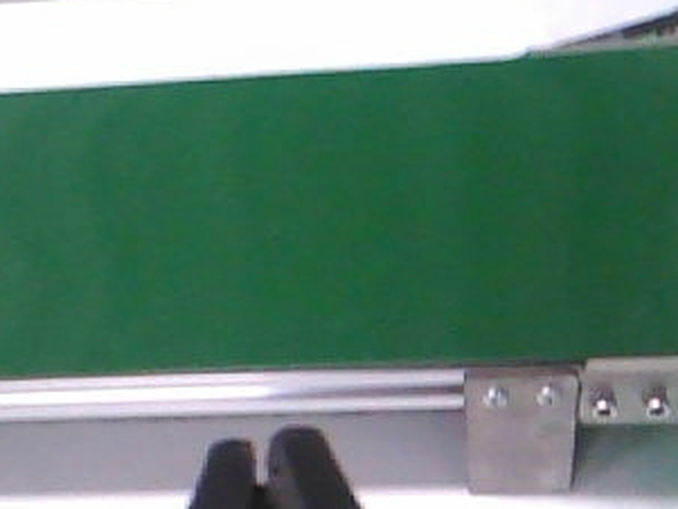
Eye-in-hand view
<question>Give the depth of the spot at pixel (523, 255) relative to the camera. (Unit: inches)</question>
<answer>13.9 inches</answer>
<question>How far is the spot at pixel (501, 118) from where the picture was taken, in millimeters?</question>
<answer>396 millimeters</answer>
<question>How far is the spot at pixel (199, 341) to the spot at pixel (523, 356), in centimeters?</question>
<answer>9.8 centimeters</answer>
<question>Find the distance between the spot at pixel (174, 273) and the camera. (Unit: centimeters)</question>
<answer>36.2 centimeters</answer>
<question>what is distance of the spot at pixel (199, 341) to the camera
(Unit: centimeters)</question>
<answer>34.2 centimeters</answer>
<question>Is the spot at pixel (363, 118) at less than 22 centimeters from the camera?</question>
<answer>no</answer>
